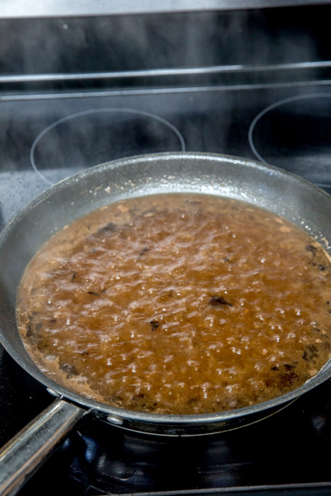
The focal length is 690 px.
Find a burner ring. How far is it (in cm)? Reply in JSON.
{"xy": [92, 113], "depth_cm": 75.0}
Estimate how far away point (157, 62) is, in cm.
76.3
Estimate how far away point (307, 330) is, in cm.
54.3
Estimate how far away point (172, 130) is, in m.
0.725
